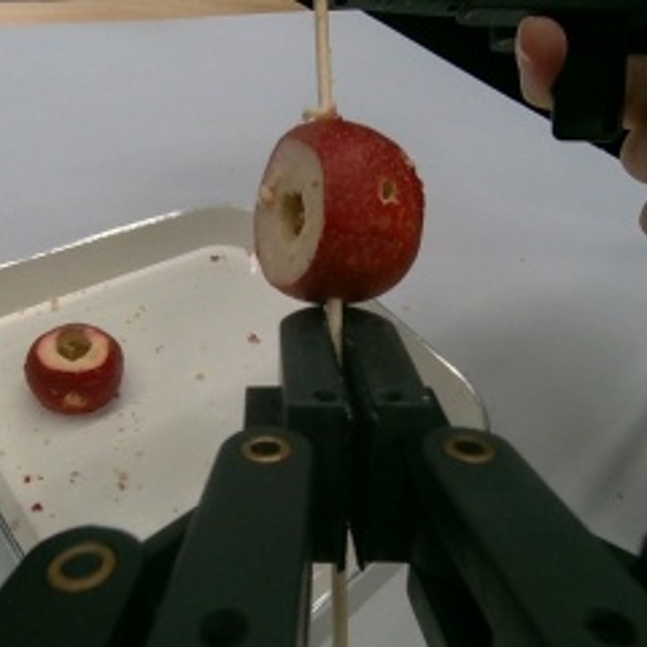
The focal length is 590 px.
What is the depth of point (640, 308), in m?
0.302
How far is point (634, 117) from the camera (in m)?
0.149
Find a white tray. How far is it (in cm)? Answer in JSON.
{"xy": [160, 279], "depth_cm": 23.6}
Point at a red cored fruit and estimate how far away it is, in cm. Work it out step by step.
Pixel: (74, 367)
Opposite edges: (25, 369), (122, 369)
Size in the image = 122 − 25 = 97 px
Real size ≈ 2.8 cm
Distance from the camera = focal length × real size / size in the image = 590 × 2.8 / 97 = 17.0 cm
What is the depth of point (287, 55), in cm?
45.5
